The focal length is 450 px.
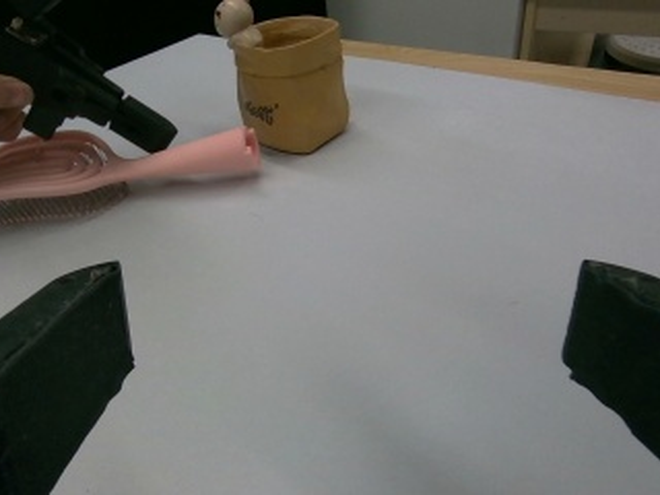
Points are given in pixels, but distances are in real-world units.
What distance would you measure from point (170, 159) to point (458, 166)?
19.2 centimetres

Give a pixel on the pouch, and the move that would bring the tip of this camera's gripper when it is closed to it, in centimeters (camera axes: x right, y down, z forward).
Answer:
(291, 93), offset (-2.8, -10.9, 18.5)

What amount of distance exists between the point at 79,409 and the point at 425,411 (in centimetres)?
12.7

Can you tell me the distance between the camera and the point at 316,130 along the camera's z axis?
31.8 centimetres

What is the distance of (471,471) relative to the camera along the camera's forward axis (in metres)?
0.15

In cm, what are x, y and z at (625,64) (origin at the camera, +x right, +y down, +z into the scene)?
(107.5, -66.6, 168.8)

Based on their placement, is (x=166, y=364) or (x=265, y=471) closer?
(x=265, y=471)

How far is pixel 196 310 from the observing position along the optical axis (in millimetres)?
221

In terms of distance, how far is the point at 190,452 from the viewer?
164mm

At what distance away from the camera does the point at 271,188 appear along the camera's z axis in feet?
0.98

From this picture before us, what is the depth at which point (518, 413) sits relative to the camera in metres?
0.16

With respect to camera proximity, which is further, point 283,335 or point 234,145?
point 234,145

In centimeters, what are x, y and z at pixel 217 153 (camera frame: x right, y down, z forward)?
(-7.7, -6.4, 30.2)

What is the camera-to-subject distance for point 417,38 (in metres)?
1.51

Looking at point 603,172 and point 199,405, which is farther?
point 603,172

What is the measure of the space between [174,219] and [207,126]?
0.456ft

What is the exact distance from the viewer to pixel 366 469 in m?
0.15

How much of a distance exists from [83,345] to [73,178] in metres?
0.27
